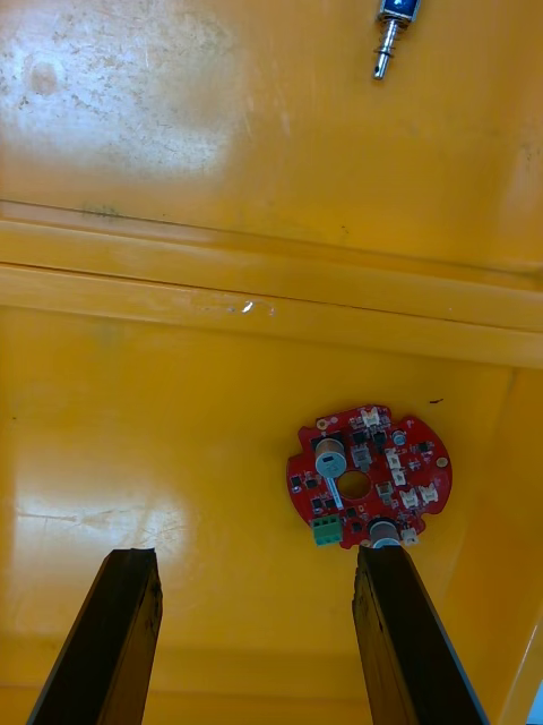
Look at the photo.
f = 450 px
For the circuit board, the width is 0.09 m.
